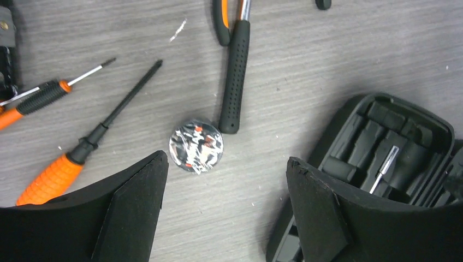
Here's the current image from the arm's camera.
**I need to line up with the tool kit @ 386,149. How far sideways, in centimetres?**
17.9 to the right

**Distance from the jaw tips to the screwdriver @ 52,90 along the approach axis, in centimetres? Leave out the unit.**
7.6

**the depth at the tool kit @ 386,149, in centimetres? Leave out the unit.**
26.4

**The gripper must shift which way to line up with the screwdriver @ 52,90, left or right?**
left

